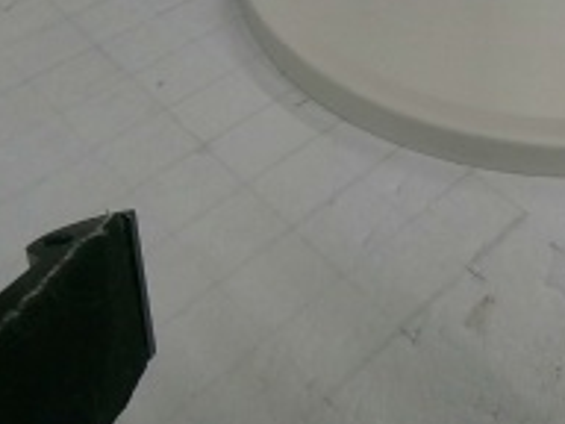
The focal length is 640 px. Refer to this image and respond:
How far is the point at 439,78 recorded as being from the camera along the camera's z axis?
0.18 metres

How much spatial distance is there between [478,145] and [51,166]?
11.6 centimetres

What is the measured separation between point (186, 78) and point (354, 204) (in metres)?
0.07

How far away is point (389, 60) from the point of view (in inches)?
7.23

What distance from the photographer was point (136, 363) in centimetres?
9.5

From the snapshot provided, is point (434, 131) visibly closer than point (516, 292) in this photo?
No

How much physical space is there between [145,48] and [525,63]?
118 millimetres

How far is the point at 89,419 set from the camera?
82mm

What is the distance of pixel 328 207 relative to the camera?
167 millimetres

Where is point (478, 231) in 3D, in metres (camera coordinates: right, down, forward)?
(0.050, 0.005, 0.158)

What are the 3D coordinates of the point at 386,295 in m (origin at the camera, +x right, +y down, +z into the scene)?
(0.025, 0.020, 0.150)

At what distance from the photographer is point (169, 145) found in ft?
0.61

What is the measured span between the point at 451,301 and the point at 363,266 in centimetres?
2.3

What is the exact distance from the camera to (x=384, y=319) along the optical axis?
0.15 metres

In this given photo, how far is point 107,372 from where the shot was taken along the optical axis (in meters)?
0.09

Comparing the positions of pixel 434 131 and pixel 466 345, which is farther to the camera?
pixel 434 131

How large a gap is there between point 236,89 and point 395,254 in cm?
7.4

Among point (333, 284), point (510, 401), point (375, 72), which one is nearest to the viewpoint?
point (510, 401)

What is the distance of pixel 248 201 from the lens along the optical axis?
17.0 centimetres

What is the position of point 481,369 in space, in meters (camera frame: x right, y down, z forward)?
(0.044, 0.035, 0.137)

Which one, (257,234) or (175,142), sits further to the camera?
(175,142)

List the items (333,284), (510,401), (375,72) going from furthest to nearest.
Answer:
(375,72), (333,284), (510,401)

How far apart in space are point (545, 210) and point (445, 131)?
0.111ft
